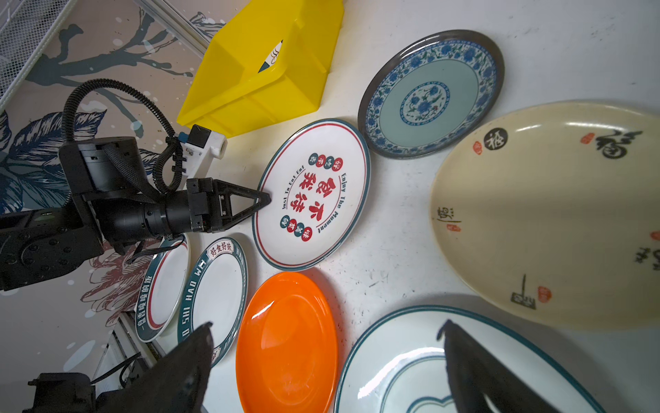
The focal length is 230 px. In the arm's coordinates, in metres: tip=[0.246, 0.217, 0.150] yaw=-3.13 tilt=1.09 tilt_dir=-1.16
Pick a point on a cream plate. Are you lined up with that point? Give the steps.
Cream plate: at (554, 215)
Going straight down, the gripper lands at: (420, 334)
Gap right in the image ≈ 0.106 m
Gap up in the image ≈ 0.071 m
Image right, in the arm's axes = (cos(yaw), sin(yaw)) = (cos(-3.13), sin(-3.13)) = (-1.000, -0.012)
Image up, in the arm's axes = (-sin(yaw), cos(yaw)) = (0.012, -1.000)
Move = gap right · image right + gap up · image up = 0.106 · (-1.000, -0.012) + 0.071 · (0.012, -1.000) = (-0.105, -0.072) m
Target = tip + move = (0.246, 0.217) + (-0.105, -0.072) = (0.141, 0.145) m
Length of the move = √((-0.105)² + (-0.072)²) = 0.127 m
Lined up (within 0.02 m)? 0.127 ≥ 0.02, so no
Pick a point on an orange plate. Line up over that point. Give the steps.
Orange plate: at (286, 339)
Going straight down, the gripper lands at: (420, 334)
Gap right in the image ≈ -0.158 m
Gap up in the image ≈ -0.004 m
Image right, in the arm's axes = (cos(yaw), sin(yaw)) = (cos(-3.13), sin(-3.13)) = (-1.000, -0.012)
Image up, in the arm's axes = (-sin(yaw), cos(yaw)) = (0.012, -1.000)
Move = gap right · image right + gap up · image up = -0.158 · (-1.000, -0.012) + (-0.004) · (0.012, -1.000) = (0.158, 0.006) m
Target = tip + move = (0.246, 0.217) + (0.158, 0.006) = (0.404, 0.223) m
Length of the move = √(0.158² + 0.006²) = 0.158 m
Lined up already (within 0.02 m)? 0.158 ≥ 0.02, so no
